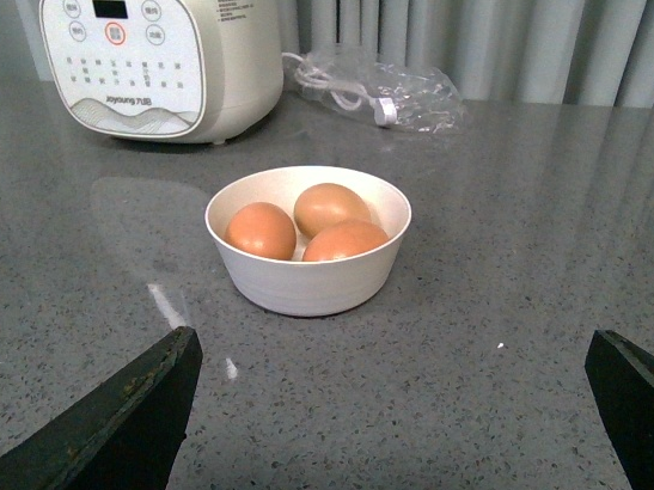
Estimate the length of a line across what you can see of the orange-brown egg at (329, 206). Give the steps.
Real size ≈ 4.4 cm
Edge pixels: (295, 216), (360, 198)
Apparent size = sqrt((360 - 295)^2 + (216 - 198)^2) = 67 px
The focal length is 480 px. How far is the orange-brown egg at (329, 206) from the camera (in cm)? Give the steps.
Depth = focal length * real size / apparent size = 480 * 4.4 / 67 = 31.5 cm
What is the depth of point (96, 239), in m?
0.339
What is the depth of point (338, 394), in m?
0.223
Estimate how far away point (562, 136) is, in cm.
55.1
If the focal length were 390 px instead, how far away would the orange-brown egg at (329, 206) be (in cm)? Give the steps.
Depth = focal length * real size / apparent size = 390 * 4.4 / 67 = 25.6 cm
